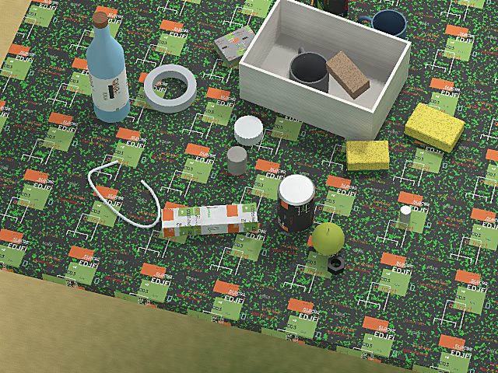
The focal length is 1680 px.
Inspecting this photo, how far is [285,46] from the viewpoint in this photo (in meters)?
3.623

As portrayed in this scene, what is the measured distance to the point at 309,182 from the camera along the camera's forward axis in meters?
3.300

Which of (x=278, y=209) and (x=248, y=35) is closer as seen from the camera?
(x=278, y=209)

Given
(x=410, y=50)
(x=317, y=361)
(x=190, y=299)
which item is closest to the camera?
(x=190, y=299)

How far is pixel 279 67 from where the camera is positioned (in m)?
3.592

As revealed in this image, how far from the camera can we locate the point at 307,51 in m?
3.614

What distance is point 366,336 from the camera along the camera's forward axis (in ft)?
10.609

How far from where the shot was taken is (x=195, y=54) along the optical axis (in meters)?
3.617

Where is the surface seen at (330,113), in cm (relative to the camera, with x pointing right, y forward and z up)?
(16.7, 344.8, 14.9)

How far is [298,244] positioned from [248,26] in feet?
1.792

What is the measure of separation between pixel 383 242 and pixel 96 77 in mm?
667

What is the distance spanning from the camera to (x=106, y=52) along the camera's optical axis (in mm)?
3347

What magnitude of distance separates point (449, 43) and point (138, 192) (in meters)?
0.759

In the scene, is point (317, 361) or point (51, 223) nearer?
point (51, 223)

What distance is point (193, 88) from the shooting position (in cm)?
353.8

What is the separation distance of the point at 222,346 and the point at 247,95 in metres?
0.784

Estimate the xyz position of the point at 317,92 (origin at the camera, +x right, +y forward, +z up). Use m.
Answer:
(0.138, 3.410, 0.190)

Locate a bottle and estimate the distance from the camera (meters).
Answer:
[107,73], 3.380 meters
